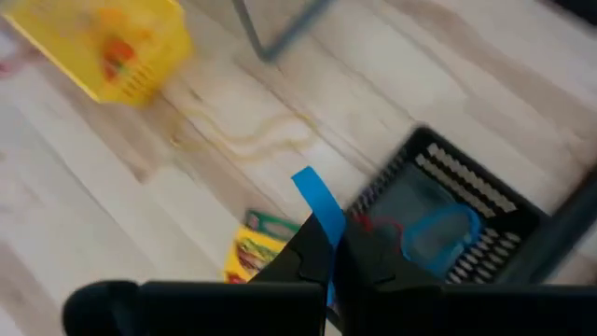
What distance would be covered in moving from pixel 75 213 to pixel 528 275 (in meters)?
0.415

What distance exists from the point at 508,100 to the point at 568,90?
53 mm

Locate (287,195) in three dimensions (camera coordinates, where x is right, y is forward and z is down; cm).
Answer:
(-1.1, 28.8, 2.5)

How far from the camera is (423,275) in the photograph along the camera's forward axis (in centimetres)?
6.0

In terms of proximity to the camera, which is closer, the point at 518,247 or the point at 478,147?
the point at 518,247

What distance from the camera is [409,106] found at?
0.290 metres

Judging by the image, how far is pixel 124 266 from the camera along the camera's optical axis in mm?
292

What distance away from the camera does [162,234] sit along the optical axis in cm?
29.4

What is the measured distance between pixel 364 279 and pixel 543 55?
340mm

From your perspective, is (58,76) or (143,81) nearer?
(143,81)

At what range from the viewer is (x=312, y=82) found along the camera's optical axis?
30.6 centimetres

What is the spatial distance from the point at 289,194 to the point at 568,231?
23.2 cm

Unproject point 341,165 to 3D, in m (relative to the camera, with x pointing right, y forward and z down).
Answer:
(0.041, 0.287, -0.004)

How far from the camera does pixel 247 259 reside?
0.270 metres

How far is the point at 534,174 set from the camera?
267 millimetres

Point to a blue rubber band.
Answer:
(315, 201)

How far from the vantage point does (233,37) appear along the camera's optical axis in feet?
1.066

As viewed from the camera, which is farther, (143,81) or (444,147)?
(143,81)
